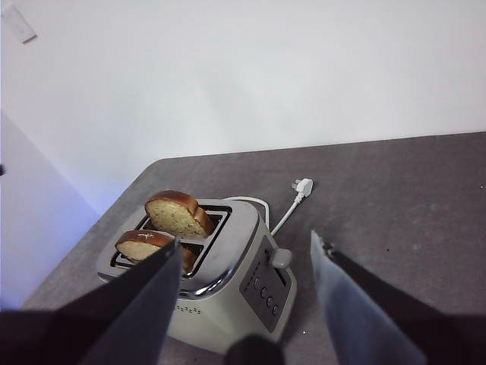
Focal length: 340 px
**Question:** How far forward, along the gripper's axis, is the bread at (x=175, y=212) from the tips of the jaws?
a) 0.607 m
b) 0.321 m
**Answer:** b) 0.321 m

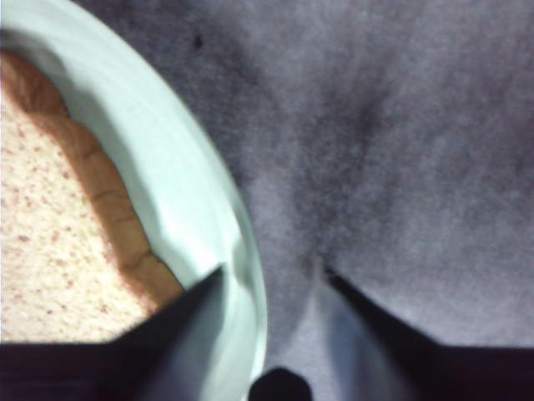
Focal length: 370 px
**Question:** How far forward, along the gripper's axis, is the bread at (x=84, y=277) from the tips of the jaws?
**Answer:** 0.008 m.

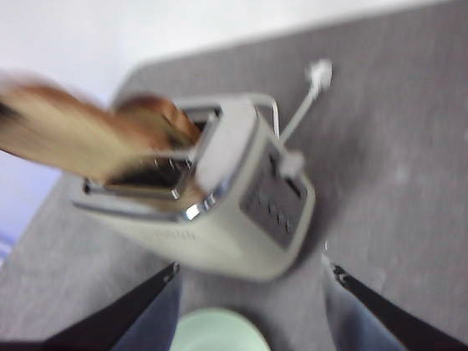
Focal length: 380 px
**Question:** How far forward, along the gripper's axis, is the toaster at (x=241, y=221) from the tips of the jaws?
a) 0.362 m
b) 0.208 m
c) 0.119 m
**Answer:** b) 0.208 m

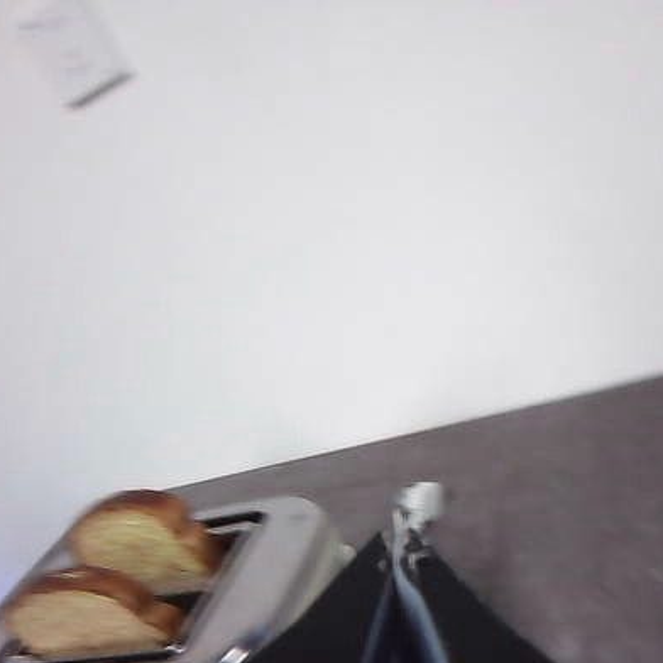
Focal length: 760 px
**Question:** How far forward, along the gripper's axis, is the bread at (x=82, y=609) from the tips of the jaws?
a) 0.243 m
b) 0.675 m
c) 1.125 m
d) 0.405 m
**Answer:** a) 0.243 m

